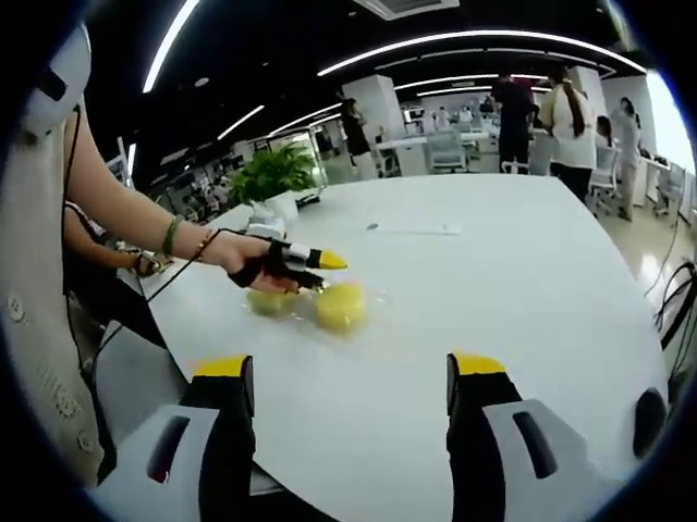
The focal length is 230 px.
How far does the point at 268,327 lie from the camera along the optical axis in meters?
0.398

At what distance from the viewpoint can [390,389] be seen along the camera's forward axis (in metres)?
0.240

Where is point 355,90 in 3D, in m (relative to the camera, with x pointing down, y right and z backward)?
(-3.908, 0.129, -4.371)

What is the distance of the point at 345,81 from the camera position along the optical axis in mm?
4306

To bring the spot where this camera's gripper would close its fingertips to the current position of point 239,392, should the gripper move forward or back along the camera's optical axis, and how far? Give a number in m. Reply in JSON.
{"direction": "back", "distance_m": 0.055}

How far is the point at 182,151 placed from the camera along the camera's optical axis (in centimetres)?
416.8

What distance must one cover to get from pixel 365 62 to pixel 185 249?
536.7 centimetres

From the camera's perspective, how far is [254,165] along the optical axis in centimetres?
78.5

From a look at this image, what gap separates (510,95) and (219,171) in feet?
20.627

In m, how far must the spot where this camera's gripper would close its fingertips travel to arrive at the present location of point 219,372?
0.084

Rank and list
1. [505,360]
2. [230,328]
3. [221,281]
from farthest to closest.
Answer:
[221,281] → [230,328] → [505,360]

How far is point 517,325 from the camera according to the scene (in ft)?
0.815

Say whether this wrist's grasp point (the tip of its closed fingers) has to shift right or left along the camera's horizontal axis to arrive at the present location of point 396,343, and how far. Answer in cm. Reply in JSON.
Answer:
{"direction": "right", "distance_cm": 5.4}

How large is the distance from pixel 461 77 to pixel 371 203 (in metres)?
6.024

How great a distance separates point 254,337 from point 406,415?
0.983 ft

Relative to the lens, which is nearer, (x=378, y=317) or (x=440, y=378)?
(x=440, y=378)

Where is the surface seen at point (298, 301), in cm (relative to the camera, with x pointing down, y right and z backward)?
(8.9, -10.2, -44.5)

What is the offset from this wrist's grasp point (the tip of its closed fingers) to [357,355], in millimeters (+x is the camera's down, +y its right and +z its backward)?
(82, -1, -173)

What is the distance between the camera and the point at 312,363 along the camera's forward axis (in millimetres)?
305

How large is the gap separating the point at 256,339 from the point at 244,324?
2.59 inches

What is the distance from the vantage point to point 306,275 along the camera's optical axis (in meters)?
0.386

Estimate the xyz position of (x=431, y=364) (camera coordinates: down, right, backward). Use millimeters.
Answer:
(136, 103, -253)

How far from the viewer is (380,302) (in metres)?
0.383

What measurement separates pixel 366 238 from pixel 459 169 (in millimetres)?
2760

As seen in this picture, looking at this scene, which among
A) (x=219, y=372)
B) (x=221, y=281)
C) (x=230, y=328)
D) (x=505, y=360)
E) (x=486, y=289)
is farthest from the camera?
(x=221, y=281)

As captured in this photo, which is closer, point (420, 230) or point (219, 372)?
point (219, 372)

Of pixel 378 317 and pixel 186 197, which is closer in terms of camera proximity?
pixel 378 317
